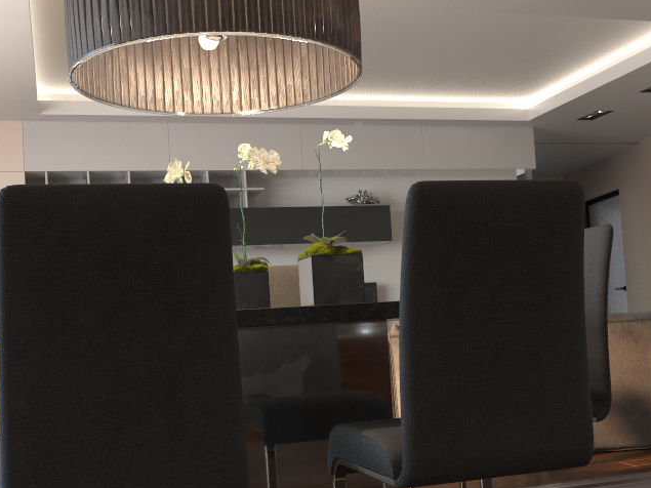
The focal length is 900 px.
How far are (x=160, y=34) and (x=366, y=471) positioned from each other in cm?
111

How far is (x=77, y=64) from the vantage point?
2315 millimetres

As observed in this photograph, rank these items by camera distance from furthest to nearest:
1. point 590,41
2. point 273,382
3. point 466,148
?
point 466,148, point 590,41, point 273,382

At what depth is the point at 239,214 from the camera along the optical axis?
7657 millimetres

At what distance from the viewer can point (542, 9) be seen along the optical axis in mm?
5348

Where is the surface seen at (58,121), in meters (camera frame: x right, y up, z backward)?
(-2.13, 0.97, -7.33)

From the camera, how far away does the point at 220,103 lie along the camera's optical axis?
2812mm

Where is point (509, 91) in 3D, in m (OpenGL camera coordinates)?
(1.61, 1.33, -7.96)

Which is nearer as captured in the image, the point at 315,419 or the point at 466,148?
the point at 315,419

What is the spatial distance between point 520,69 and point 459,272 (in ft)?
19.5

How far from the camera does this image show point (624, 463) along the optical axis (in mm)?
4084

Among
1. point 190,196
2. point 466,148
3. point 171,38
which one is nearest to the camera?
point 190,196

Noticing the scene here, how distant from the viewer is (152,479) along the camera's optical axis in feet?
4.92

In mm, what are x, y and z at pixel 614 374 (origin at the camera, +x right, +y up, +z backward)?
(1431, -647, -4400)

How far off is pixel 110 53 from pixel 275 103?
2.24 feet

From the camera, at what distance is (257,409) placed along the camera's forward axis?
2423mm

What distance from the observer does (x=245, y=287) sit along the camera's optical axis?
244cm

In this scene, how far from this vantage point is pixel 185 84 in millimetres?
2588

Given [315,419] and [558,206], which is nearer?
[558,206]

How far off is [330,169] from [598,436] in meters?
4.11

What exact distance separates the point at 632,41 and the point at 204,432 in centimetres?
601

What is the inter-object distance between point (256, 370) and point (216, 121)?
5.43m

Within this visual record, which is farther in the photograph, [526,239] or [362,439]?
[362,439]
